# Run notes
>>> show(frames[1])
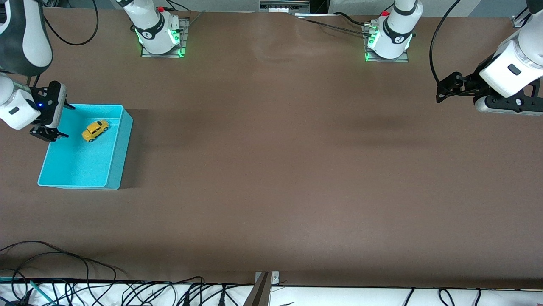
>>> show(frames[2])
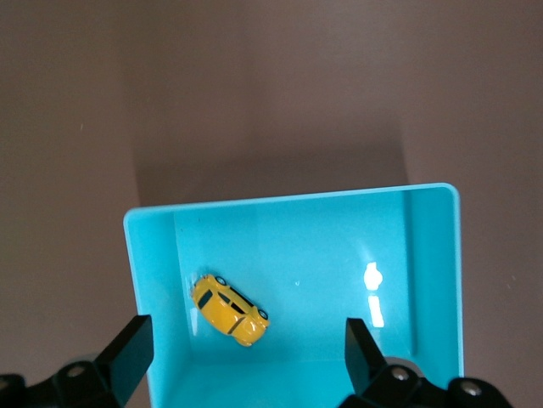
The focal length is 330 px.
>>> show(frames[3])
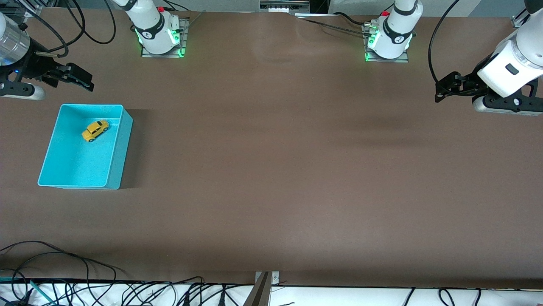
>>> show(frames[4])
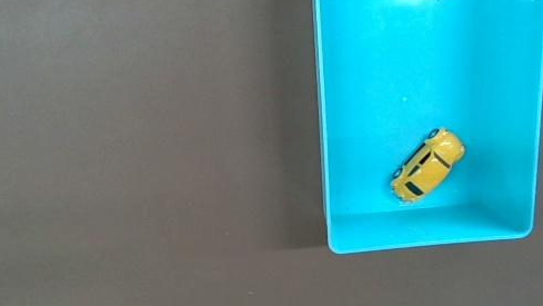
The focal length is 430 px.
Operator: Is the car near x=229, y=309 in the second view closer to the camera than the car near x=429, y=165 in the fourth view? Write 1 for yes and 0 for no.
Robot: 1
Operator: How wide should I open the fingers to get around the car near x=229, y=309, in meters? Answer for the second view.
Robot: about 0.048 m
